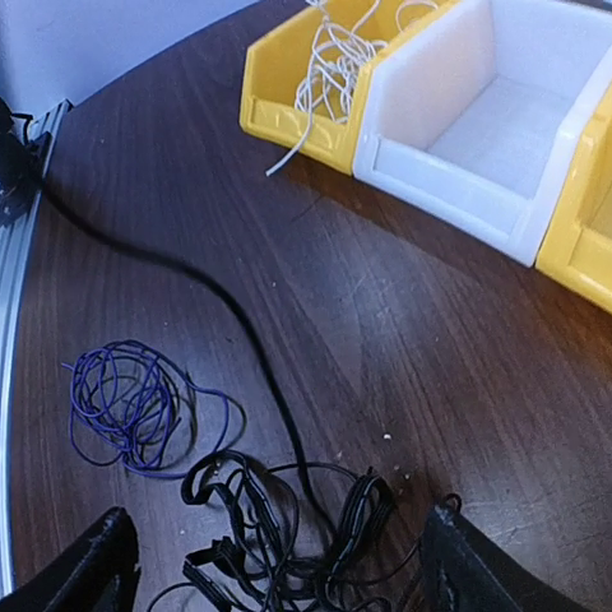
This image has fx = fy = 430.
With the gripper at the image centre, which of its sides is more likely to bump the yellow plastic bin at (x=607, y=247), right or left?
Right.
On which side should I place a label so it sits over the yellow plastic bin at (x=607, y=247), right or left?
Right.
